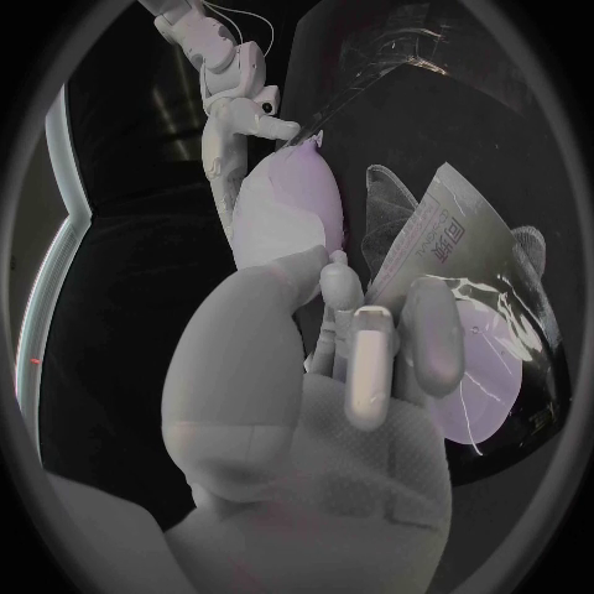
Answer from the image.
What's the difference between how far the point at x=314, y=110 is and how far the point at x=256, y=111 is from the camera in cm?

~8.8cm

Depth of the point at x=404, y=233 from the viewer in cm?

~8.7cm

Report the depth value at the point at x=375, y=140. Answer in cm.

~14.9cm

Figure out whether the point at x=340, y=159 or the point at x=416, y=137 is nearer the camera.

The point at x=416, y=137

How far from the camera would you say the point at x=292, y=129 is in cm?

~15.6cm

